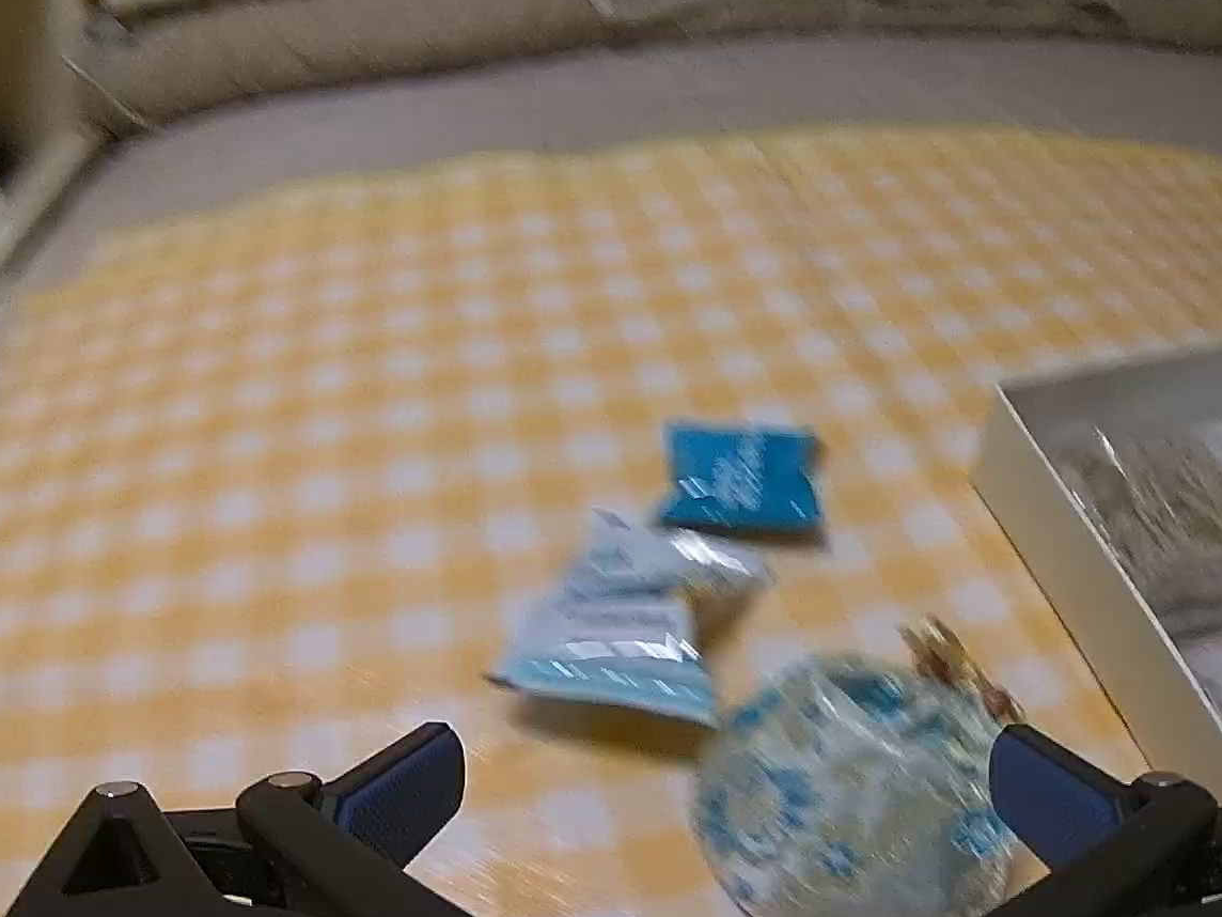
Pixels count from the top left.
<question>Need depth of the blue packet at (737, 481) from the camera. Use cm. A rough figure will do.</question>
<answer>30 cm.</answer>
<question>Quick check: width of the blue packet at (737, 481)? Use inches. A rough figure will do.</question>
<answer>2 in.</answer>
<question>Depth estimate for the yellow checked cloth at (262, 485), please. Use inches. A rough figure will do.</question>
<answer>12 in.</answer>
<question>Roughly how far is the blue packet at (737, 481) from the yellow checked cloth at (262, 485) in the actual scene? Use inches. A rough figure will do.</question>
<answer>8 in.</answer>
